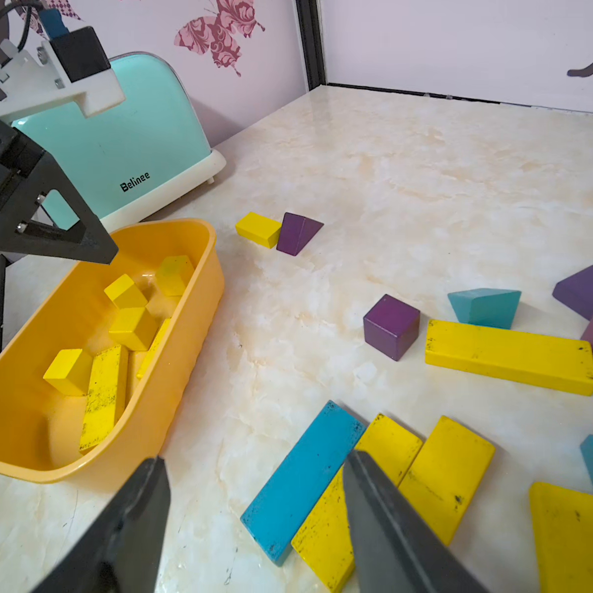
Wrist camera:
> Is the gripper's left side, from the camera's view, the side facing the small yellow cube seen at (67, 373)?
Yes.
> In a depth map coloured red for near and blue for far, would the small yellow cube seen at (67, 373) be bluer than the short yellow block seen at (581, 559)?
Yes.
> In standard pixel coordinates, does the small yellow cube seen at (67, 373) have a larger x-coordinate than the short yellow block seen at (581, 559)?
No.
> If pixel size alone were used to judge real size, would that method overestimate or underestimate the small yellow cube seen at (67, 373) relative to the short yellow block seen at (581, 559)?
Underestimate.
> If the gripper is at the image centre, which way, right or left, must it move in the image to reach the short yellow block seen at (581, 559)?
Right.
